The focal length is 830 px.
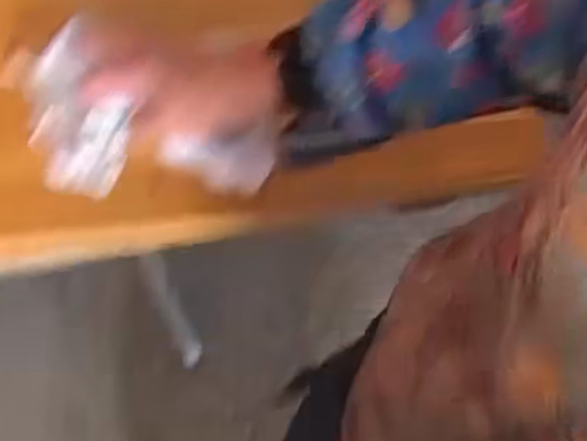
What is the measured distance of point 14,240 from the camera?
0.561 m

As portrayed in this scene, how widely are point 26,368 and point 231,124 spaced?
802 millimetres

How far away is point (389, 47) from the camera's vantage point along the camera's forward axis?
1.552ft

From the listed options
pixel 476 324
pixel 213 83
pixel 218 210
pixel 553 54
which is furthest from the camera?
pixel 218 210

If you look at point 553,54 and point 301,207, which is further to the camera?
point 301,207

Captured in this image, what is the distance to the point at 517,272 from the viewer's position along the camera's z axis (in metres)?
0.251

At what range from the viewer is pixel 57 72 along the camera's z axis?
601mm

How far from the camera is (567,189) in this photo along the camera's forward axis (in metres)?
0.234

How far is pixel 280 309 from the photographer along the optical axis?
4.382 feet

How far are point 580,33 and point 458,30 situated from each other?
0.079 metres

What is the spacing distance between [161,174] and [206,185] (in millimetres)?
34

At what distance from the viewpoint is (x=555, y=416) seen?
237 mm

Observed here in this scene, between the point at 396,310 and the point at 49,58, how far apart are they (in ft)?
1.070

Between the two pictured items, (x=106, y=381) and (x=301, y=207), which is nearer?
(x=301, y=207)

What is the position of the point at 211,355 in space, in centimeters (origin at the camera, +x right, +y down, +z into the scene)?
(-13.3, 21.3, 130.7)

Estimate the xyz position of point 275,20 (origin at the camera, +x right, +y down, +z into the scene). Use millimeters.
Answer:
(-18, -174, 719)

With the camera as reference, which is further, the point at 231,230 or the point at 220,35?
the point at 220,35

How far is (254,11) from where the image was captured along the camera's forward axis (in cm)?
72.0

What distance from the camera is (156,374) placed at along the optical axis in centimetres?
127.2

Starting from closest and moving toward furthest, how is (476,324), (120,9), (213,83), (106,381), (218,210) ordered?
(476,324) → (213,83) → (218,210) → (120,9) → (106,381)

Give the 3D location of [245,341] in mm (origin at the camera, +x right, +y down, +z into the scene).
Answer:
(-81, 192, 1324)

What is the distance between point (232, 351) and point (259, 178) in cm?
76.6

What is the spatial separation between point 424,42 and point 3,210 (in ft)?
0.998
